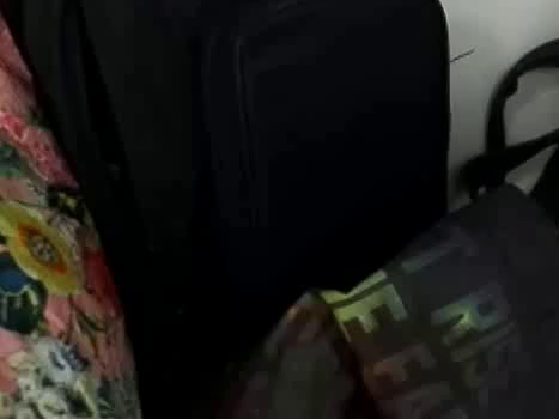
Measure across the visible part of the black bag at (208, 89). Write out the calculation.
Actual span ≈ 16.9 cm
Endpoints: (61, 145), (437, 2)
Span in the image = sqrt((437 - 61)^2 + (145 - 2)^2) = 402 px
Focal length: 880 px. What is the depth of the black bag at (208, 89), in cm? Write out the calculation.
Distance from the camera = focal length * actual span / span in the image = 880 * 16.9 / 402 = 37.0 cm
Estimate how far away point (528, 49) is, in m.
0.42
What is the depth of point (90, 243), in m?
0.38
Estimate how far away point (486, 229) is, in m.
0.36
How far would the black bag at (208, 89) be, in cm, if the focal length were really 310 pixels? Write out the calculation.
Distance from the camera = focal length * actual span / span in the image = 310 * 16.9 / 402 = 13.0 cm
